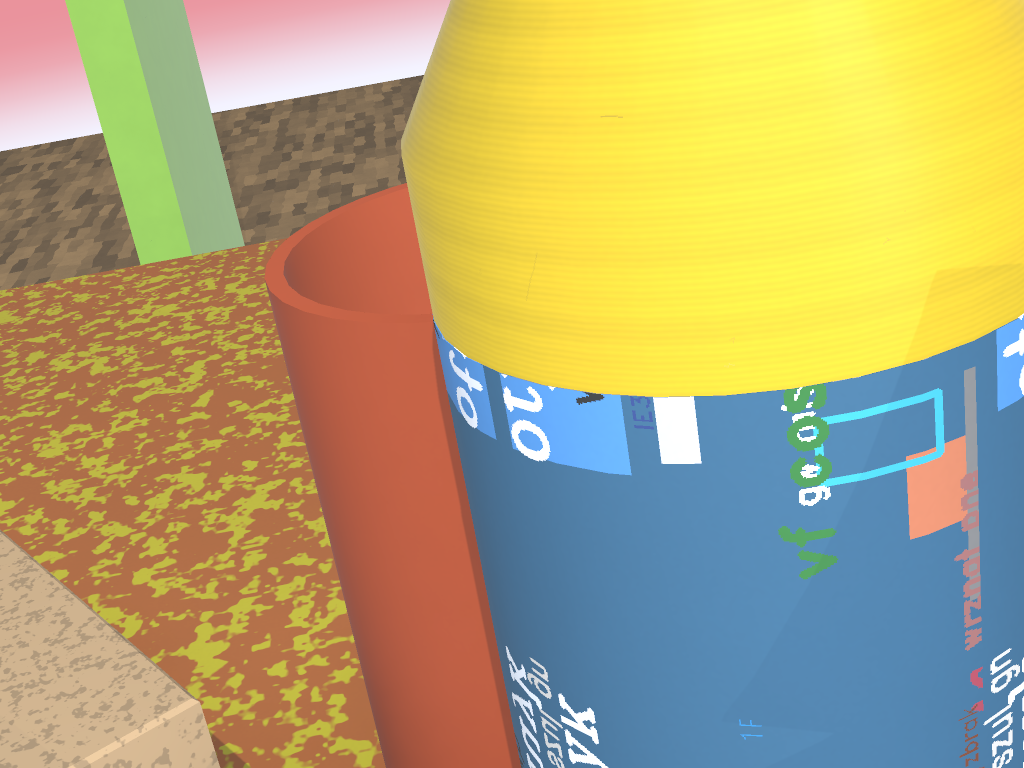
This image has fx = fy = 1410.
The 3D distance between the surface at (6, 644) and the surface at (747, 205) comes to one hundred seventy-six millimetres.
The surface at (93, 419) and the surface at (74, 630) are one hundred ninety-seven millimetres apart.
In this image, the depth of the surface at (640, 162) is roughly one hundred twenty millimetres.
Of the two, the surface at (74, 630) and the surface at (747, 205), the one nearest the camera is the surface at (747, 205).
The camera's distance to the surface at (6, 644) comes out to two hundred forty-four millimetres.
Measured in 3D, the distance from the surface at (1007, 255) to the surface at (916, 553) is twenty-nine millimetres.
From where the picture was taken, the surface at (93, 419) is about four hundred thirty-three millimetres away.
